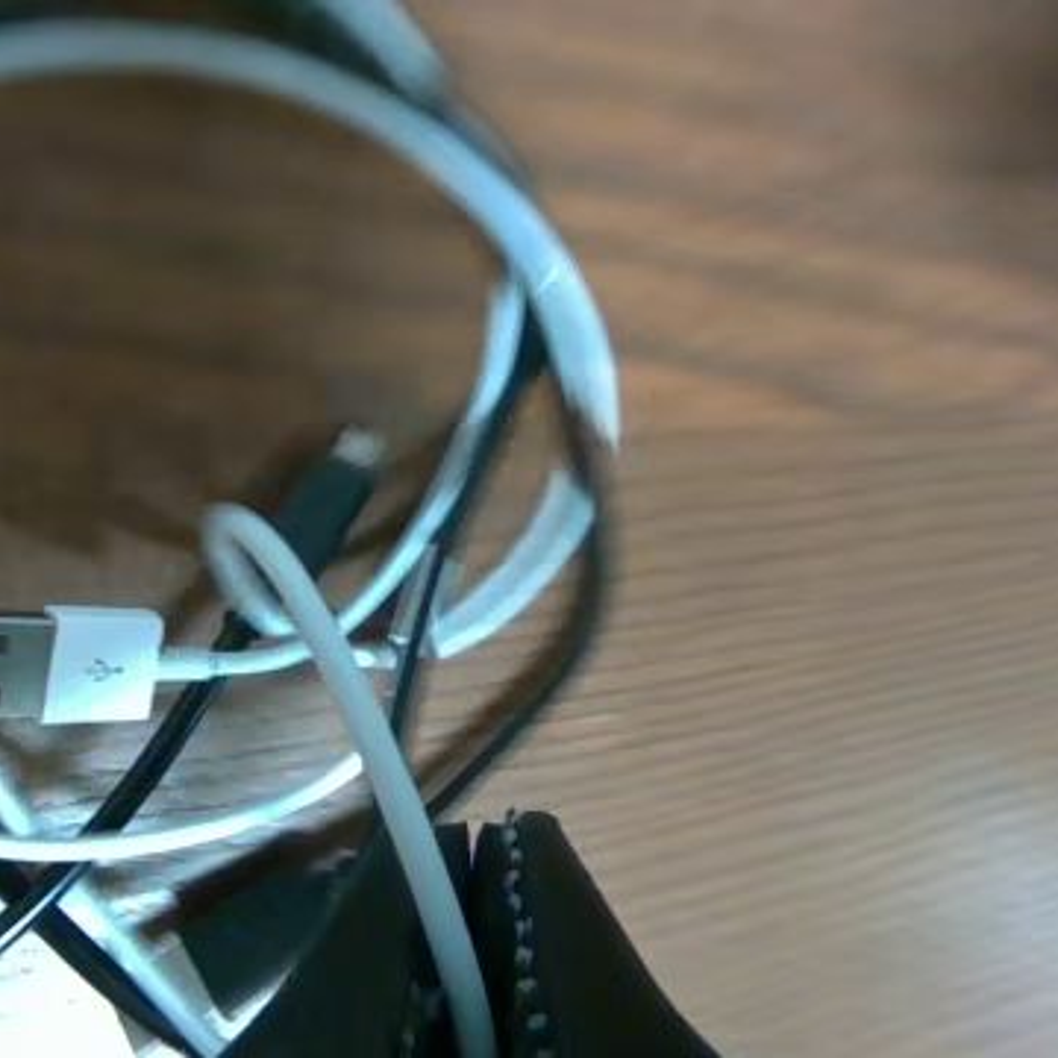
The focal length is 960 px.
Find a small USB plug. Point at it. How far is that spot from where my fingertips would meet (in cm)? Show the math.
Where the fingertips would meet: at (464, 868), depth ≈ 9.5 cm
Small USB plug: at (60, 665), depth ≈ 13.4 cm
Ahead = object depth − fingertip depth = 13.4 − 9.5 = 3.9 cm
Right of the fingertips ≈ -5.7 cm
Down from the fingertips ≈ -1.5 cm
Distance = √(ahead² + right² + down²) = √(3.9² + (-5.7)² + (-1.5)²) = 7.1 cm
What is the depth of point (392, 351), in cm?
15.7
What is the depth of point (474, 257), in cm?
16.2
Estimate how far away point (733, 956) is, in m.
0.194
